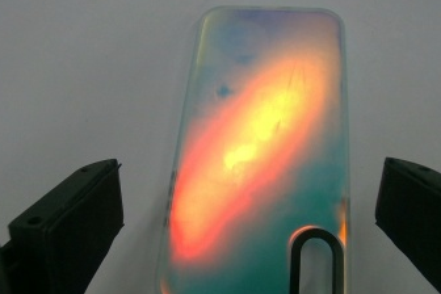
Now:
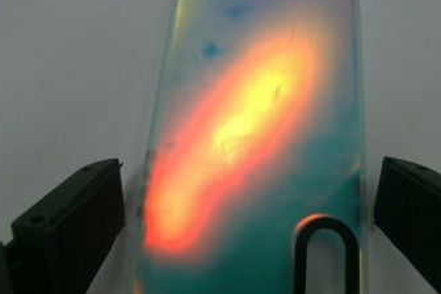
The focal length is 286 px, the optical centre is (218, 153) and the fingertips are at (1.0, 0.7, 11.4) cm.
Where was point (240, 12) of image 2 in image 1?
[248, 60]
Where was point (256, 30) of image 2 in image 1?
[260, 76]
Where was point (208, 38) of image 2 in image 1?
[221, 82]
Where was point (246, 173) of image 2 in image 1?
[252, 192]
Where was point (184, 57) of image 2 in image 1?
[202, 96]
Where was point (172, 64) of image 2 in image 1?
[193, 103]
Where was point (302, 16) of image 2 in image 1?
[298, 64]
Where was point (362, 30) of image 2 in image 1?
[349, 76]
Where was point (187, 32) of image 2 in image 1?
[204, 76]
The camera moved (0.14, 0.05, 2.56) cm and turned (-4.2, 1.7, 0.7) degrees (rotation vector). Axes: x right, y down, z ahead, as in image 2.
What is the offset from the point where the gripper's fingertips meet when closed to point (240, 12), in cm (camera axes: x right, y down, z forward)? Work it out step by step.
Same point in image 1: (248, 60)
Lens distortion: small
Corrected for the turn = (248, 60) rotated by (4.2, -1.7, -0.7) degrees = (239, 36)
Parallax in y = 36 - 12 = 24 px
Pixels from centre = 36 - 153 = -117 px
Depth = (focal length * move down - pixels from centre * move ahead) / parallax = (286 * 0.05 - (-117) * 2.56) / 24 = (14.3 - (-299.52)) / 24 = 313.82 / 24 = 13.1 cm
Right of the camera = (x - centre x) * depth / focal length = (240 - 218) * 13.1 / 286 = 1.0 cm
Down from the camera = (y - centre y) * depth / focal length = (12 - 153) * 13.1 / 286 = -6.5 cm
From the fingertips = (right, down, depth) - fingertips = (1.0, -6.5, 13.1) - (1.0, 0.7, 11.4) = (0.0, -7.2, 1.7) cm
Is that point where the fingertips would close? no
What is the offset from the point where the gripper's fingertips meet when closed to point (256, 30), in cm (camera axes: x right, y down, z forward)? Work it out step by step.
Same point in image 1: (260, 76)
Lens distortion: small
Corrected for the turn = (260, 76) rotated by (4.2, -1.7, -0.7) degrees = (251, 53)
Parallax in y = 53 - 30 = 23 px
Pixels from centre = 53 - 153 = -100 px
Depth = (focal length * move down - pixels from centre * move ahead) / parallax = (286 * 0.05 - (-100) * 2.56) / 23 = (14.3 - (-256)) / 23 = 270.3 / 23 = 11.8 cm
Right of the camera = (x - centre x) * depth / focal length = (256 - 218) * 11.8 / 286 = 1.6 cm
Down from the camera = (y - centre y) * depth / focal length = (30 - 153) * 11.8 / 286 = -5.1 cm
From the fingertips = (right, down, depth) - fingertips = (1.6, -5.1, 11.8) - (1.0, 0.7, 11.4) = (0.6, -5.8, 0.4) cm
Is that point where the fingertips would close? no
